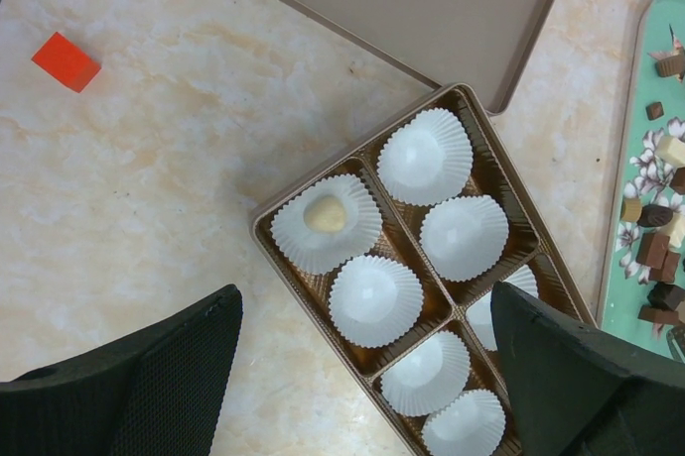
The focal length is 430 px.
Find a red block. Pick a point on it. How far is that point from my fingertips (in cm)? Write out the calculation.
Where the fingertips would meet: pixel (366, 293), depth ≈ 14.9 cm
Red block: pixel (66, 61), depth ≈ 28.2 cm
Forward = object depth − fingertip depth = 28.2 − 14.9 = 13.3 cm
Right of the fingertips ≈ -20.0 cm
Down from the fingertips ≈ -13.7 cm
Total distance = √(forward² + right² + down²) = √(13.3² + (-20.0)² + (-13.7)²) = 27.7 cm
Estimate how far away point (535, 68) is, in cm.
40.1
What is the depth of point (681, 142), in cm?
43.5
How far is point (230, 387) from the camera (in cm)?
36.2
